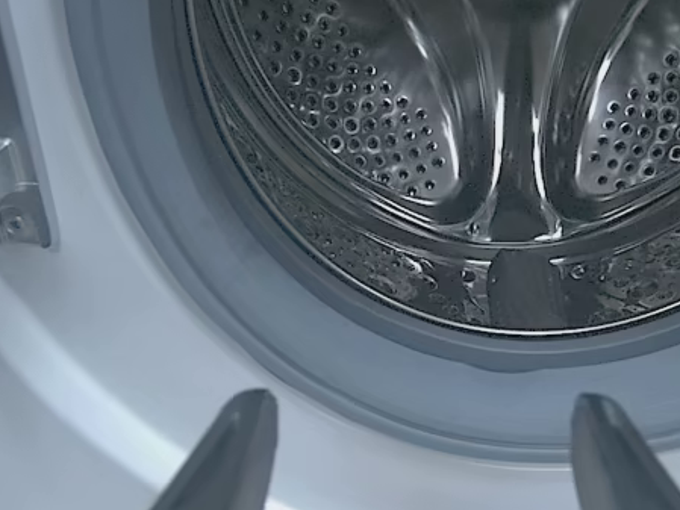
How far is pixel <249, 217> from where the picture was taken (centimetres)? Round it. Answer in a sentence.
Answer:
The distance from the camera to pixel <249, 217> is 34 cm.
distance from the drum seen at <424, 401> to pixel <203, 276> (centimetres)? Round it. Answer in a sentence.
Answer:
The direct distance between the drum seen at <424, 401> and pixel <203, 276> works out to 12 cm.
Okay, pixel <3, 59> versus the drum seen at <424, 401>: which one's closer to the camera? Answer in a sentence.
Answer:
When pixel <3, 59> and the drum seen at <424, 401> are compared by distance to the camera, the closer is pixel <3, 59>.
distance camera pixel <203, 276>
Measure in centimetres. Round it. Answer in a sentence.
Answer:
Pixel <203, 276> sits 32 cm from the camera.
